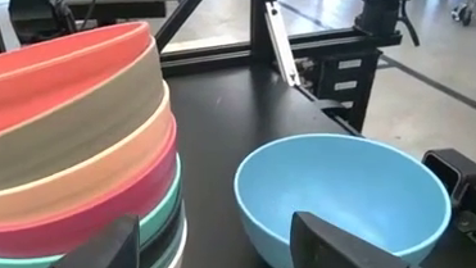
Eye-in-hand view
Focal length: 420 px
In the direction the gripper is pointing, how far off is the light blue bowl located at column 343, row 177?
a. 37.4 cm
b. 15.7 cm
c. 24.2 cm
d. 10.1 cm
c
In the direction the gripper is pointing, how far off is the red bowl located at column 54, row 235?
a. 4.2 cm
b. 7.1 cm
b
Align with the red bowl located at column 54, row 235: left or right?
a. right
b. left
b
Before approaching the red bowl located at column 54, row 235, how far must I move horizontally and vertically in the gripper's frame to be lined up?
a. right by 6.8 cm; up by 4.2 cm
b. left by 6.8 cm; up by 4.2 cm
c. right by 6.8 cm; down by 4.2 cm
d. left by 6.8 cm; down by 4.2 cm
d
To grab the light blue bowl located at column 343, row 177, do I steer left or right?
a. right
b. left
a
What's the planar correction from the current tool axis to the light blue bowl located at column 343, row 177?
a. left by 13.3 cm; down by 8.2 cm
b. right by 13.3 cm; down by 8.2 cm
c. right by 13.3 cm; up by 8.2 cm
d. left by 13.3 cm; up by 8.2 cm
b
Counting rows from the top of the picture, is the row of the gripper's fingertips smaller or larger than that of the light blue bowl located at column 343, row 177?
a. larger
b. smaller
a
